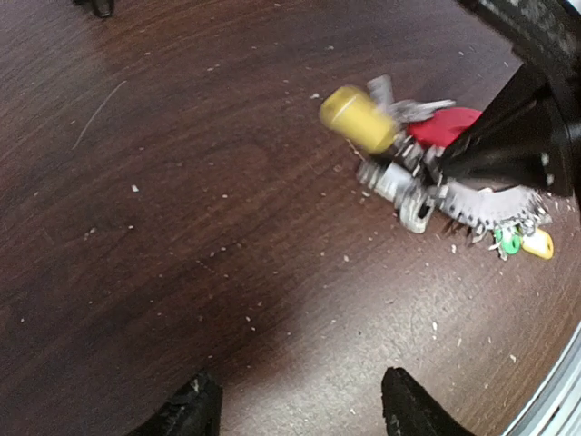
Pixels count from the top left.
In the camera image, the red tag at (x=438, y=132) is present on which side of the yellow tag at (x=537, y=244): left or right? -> left
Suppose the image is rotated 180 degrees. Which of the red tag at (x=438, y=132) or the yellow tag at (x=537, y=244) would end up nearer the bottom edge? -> the red tag
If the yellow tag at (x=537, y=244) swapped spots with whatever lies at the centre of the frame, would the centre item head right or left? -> right
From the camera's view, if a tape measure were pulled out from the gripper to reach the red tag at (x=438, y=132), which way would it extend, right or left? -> right
